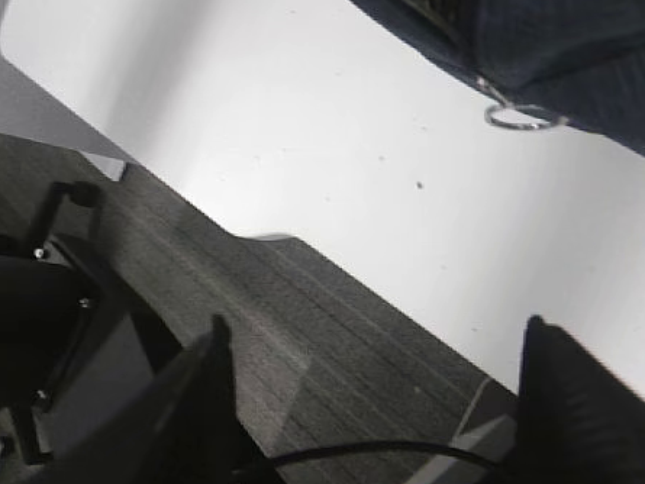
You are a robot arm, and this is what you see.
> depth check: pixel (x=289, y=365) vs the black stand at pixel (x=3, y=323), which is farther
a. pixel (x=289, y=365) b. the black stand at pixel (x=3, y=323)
a.
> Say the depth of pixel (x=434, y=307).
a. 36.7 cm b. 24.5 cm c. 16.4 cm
a.
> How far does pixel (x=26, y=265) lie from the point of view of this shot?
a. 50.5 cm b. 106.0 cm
a.
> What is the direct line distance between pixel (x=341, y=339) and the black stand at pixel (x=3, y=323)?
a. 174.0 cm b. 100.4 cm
b.
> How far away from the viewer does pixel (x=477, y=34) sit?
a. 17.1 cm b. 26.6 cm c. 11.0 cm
a.
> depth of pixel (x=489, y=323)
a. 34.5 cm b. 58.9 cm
a.
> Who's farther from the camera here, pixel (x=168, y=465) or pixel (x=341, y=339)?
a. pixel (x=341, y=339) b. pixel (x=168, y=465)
a.
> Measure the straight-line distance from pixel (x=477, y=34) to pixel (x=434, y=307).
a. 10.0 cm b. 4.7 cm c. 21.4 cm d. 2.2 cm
c.
